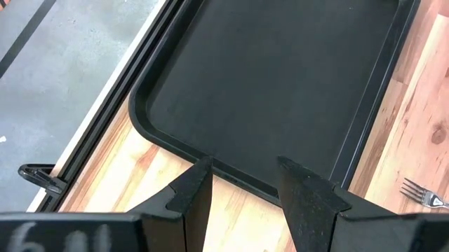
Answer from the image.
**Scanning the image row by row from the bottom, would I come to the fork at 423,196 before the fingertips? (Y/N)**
Y.

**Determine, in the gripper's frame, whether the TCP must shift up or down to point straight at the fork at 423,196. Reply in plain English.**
In gripper coordinates, the vertical direction toward the fork at 423,196 is down.

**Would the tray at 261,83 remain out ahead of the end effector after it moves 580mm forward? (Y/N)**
N

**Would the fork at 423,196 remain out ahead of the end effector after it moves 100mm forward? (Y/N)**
Y

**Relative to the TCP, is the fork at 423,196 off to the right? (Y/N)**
Y

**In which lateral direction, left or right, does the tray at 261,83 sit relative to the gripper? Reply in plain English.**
With the gripper as reference, the tray at 261,83 sits to the right.

